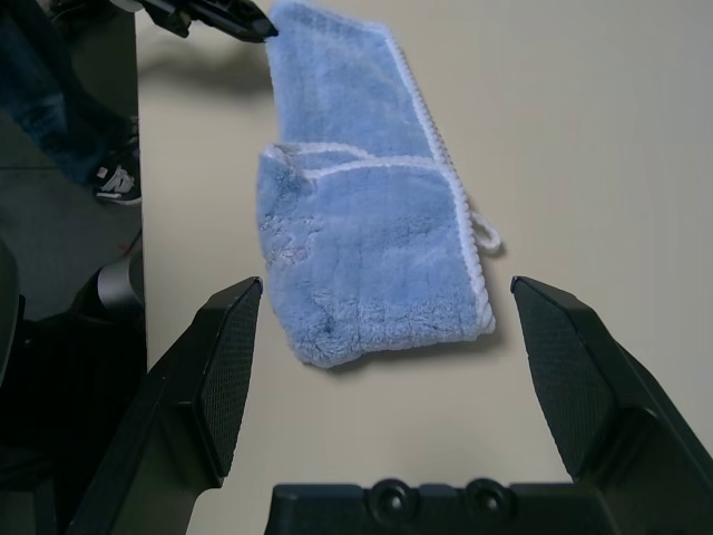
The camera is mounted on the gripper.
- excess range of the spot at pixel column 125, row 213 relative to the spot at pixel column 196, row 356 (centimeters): 131.9
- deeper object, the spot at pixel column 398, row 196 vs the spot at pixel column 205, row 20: spot at pixel column 205, row 20
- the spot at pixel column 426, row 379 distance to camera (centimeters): 24.7
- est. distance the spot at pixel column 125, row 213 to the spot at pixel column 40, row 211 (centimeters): 31.1
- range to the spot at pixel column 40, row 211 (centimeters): 145.1
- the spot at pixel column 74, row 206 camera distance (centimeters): 144.3
